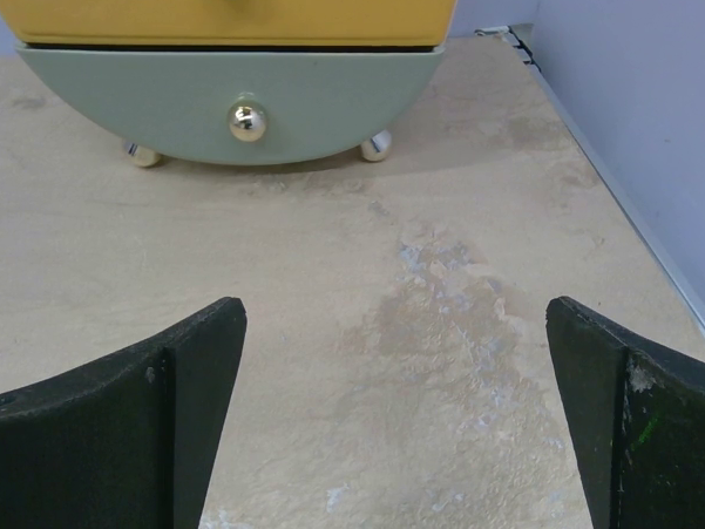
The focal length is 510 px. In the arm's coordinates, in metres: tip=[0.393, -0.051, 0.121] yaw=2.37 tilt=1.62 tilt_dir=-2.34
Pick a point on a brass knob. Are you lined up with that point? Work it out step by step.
Brass knob: pixel (246, 117)
Spot straight below the gripper: (384, 448)
Offset right in the picture ≈ -0.081 m
Offset up in the picture ≈ 0.152 m
Picture right, in the arm's axes = (cos(yaw), sin(yaw)) = (cos(2.37), sin(2.37)) = (-0.717, 0.697)
Picture up, in the arm's axes = (-sin(yaw), cos(yaw)) = (-0.697, -0.717)
Move = offset right × picture right + offset up × picture up = -0.081 × (-0.717, 0.697) + 0.152 × (-0.697, -0.717) = (-0.048, -0.165) m
Goal = tip + move = (0.393, -0.051) + (-0.048, -0.165) = (0.345, -0.216) m
Length of the move = √((-0.048)² + (-0.165)²) = 0.172 m
Lined up (within 0.02 m)? 0.172 ≥ 0.02, so no
